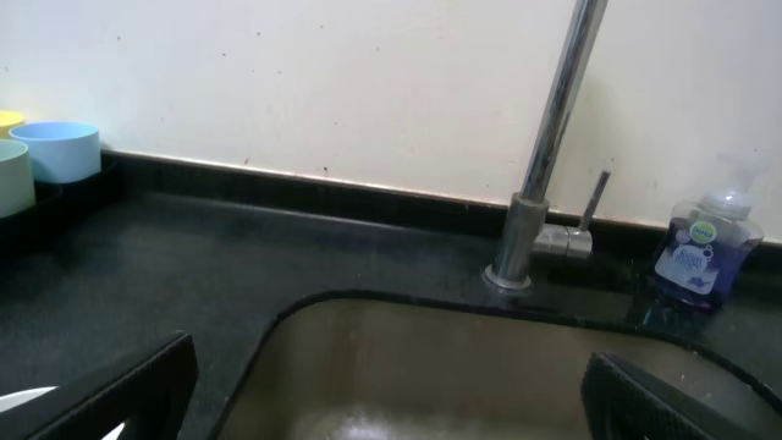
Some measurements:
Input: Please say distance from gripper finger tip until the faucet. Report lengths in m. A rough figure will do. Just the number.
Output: 0.27
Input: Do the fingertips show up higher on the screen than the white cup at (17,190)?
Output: no
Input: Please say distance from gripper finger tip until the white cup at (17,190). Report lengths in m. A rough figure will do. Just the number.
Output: 0.42
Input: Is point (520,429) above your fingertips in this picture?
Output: no
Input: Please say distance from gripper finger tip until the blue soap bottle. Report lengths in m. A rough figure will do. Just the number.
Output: 0.37
